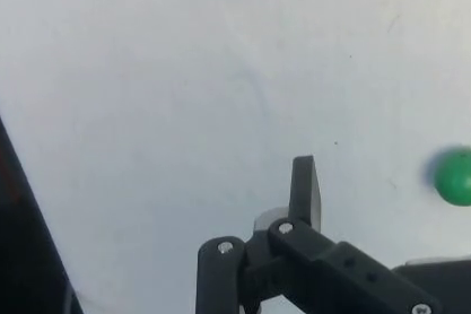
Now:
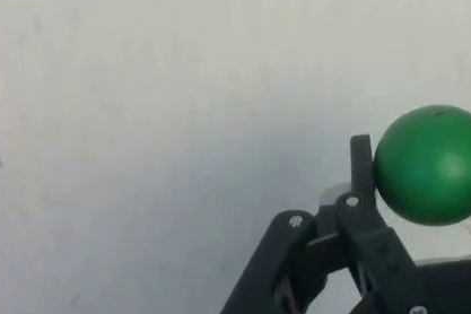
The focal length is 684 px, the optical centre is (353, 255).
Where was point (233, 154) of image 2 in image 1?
out of view
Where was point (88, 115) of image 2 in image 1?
out of view
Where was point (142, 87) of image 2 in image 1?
out of view
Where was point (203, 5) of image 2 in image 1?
out of view
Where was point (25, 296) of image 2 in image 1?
[357, 13]
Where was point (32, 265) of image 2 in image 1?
out of view
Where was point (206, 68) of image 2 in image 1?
out of view
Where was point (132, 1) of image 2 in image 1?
out of view
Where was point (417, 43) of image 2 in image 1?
out of view
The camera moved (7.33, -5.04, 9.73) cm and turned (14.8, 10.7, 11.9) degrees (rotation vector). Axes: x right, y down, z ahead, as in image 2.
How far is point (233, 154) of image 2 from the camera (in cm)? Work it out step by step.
Same point in image 1: out of view, so can't triangulate
Depth ≈ 36.8 cm
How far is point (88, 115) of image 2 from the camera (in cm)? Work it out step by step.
Same point in image 1: out of view, so can't triangulate
Depth ≈ 34.6 cm
